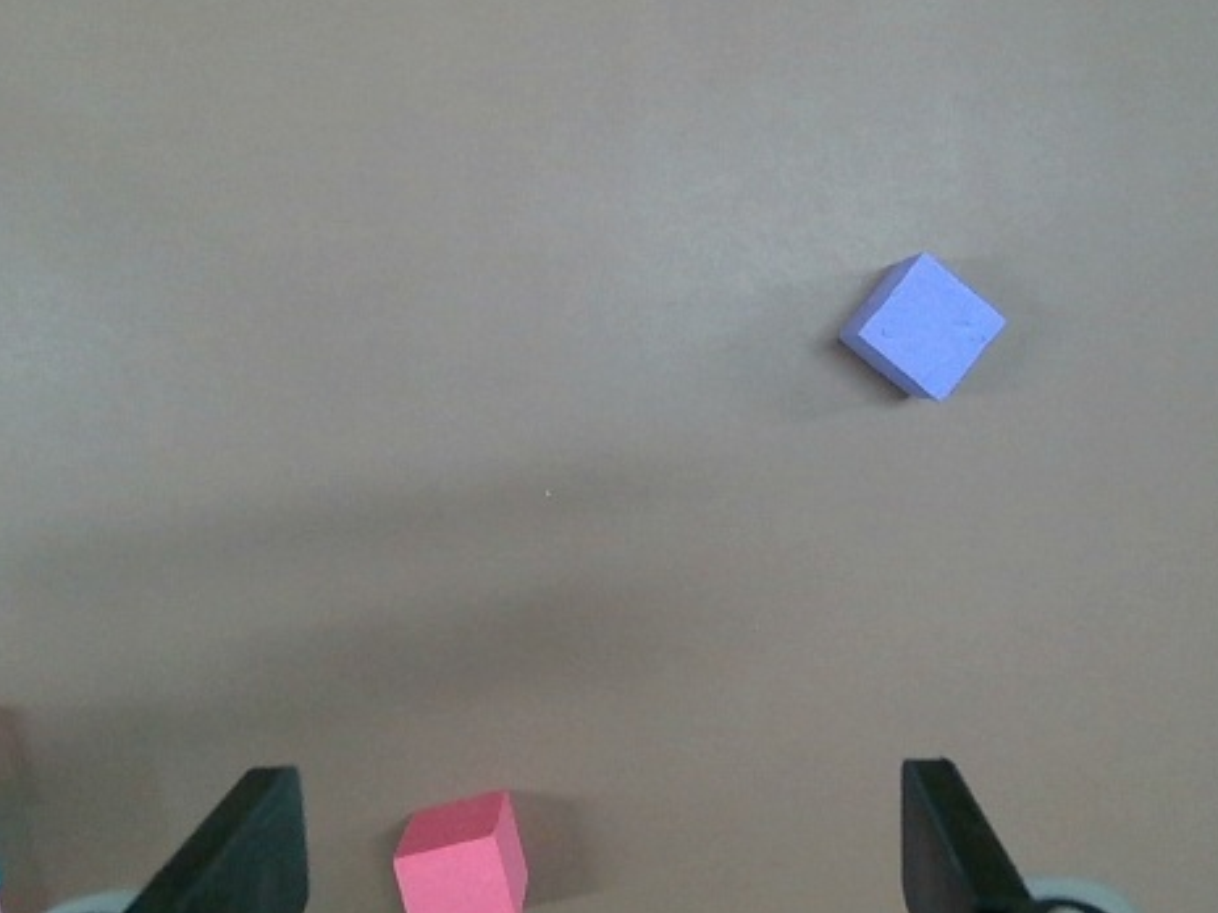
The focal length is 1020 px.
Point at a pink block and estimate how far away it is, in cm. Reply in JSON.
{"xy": [460, 861], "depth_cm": 57.3}
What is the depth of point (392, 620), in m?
0.623
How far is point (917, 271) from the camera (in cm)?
55.4
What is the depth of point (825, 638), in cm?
62.9
